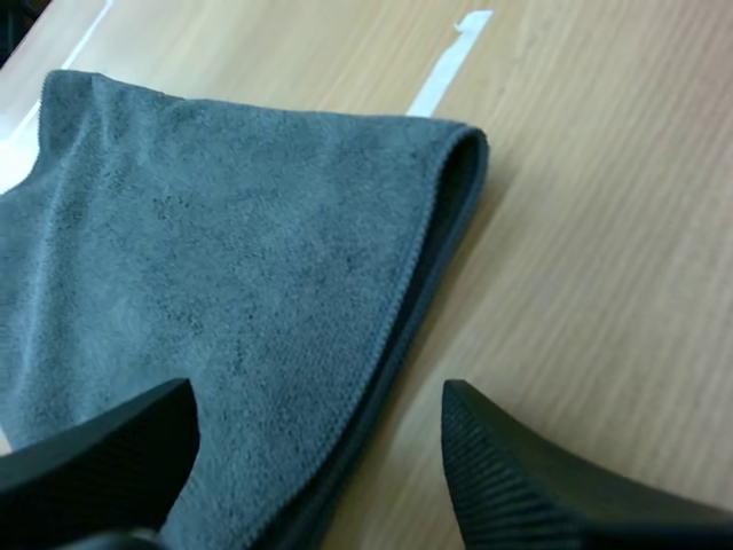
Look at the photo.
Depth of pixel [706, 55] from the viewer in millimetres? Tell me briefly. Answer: The camera's distance to pixel [706, 55] comes out to 118 mm.
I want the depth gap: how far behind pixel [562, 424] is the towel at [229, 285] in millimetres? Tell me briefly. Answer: Depth-wise, the towel at [229, 285] exceeds pixel [562, 424] by 60 mm.
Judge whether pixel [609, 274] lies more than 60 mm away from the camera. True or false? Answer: true
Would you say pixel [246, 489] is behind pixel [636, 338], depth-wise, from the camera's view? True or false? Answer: true
